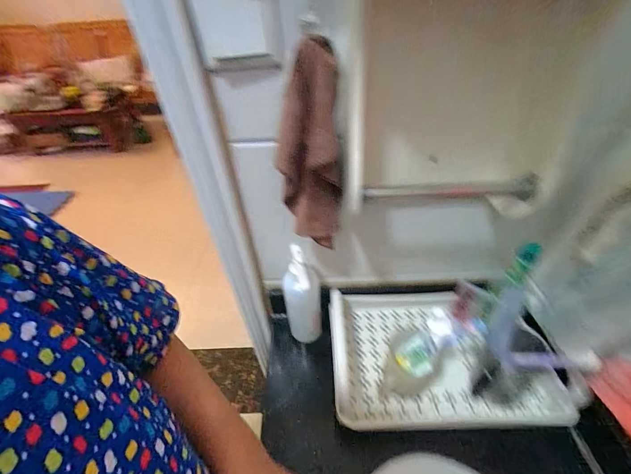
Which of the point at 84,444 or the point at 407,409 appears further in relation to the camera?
the point at 407,409

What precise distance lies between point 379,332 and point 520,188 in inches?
13.69

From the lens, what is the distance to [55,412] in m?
0.172

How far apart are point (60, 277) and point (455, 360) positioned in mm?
567

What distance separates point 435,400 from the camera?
47.7 cm

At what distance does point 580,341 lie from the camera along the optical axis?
35.6cm

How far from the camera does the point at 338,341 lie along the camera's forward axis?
52.1cm

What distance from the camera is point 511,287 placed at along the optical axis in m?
0.426

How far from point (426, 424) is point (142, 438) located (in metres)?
0.393

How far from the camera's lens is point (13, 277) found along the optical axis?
0.595 ft

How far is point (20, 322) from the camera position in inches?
6.88

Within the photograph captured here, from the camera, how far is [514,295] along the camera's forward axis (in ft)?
1.406

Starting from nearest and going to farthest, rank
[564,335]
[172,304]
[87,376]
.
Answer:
[87,376] < [172,304] < [564,335]

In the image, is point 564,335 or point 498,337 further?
point 498,337

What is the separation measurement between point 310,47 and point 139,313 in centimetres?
32.2

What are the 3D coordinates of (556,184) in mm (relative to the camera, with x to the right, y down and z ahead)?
(292, -64, 349)

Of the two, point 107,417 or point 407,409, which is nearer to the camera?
point 107,417

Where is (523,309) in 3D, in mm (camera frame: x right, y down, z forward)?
(309, 107, 427)

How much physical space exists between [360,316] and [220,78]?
47.7 cm

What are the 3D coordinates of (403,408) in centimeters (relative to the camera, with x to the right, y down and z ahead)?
(14.3, 27.8, 46.7)

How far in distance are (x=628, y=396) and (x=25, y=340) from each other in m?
0.563

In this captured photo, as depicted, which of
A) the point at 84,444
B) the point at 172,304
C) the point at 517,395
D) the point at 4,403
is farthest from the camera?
the point at 517,395

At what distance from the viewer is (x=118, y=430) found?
0.197 m
